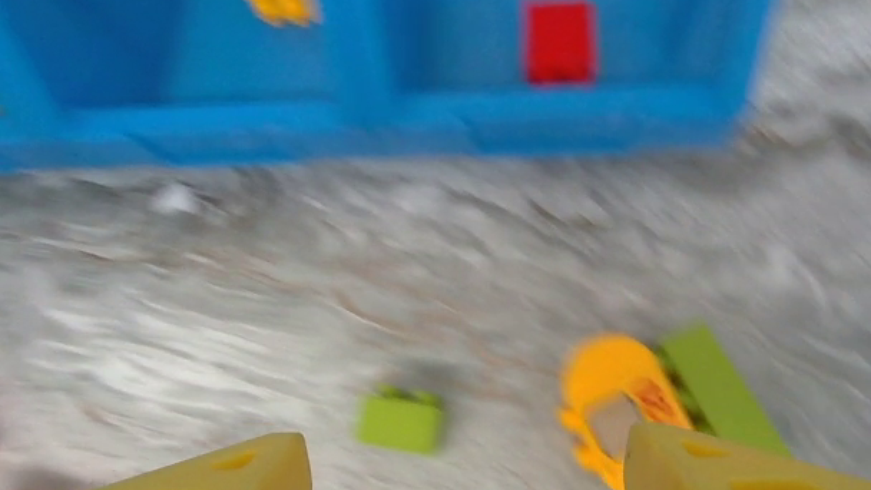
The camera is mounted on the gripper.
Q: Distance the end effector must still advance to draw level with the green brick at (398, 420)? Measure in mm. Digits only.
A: 99
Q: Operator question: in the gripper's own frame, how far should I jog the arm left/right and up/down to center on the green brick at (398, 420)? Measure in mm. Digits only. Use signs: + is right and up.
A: -25, -84
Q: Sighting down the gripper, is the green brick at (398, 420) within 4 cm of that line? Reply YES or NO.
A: NO
